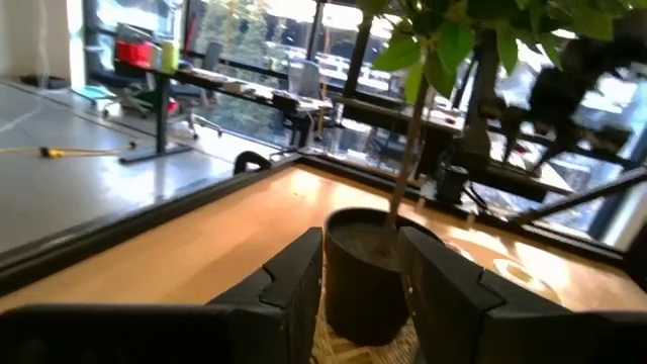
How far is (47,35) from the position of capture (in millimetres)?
4215

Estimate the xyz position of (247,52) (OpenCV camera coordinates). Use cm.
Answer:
(-89.3, -149.9, 367.0)

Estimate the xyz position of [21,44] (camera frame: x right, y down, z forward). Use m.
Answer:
(-3.862, -1.778, 4.118)

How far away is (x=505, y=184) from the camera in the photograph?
917 millimetres

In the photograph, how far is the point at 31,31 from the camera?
4.123m

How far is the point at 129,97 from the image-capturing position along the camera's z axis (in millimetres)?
4223

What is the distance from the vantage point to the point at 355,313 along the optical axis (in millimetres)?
300

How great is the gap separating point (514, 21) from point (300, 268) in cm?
20.3

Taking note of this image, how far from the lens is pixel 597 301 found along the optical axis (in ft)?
1.641

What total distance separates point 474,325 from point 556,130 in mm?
464

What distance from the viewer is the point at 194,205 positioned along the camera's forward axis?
50.4 centimetres

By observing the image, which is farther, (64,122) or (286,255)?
(64,122)

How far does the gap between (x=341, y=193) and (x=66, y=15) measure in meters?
5.438

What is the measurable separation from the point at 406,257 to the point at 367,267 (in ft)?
0.565

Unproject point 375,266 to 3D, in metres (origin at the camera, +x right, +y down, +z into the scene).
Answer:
(0.039, 0.065, 0.263)

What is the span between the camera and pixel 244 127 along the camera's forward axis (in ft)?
12.666

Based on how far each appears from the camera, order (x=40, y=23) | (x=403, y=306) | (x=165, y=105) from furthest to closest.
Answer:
(x=40, y=23), (x=165, y=105), (x=403, y=306)

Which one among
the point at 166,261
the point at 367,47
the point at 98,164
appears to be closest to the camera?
the point at 166,261

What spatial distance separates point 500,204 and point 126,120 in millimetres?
4318

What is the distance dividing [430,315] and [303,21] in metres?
3.730

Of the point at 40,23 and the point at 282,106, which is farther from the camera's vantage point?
the point at 40,23

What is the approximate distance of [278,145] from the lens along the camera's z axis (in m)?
3.748

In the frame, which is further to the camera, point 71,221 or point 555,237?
point 71,221
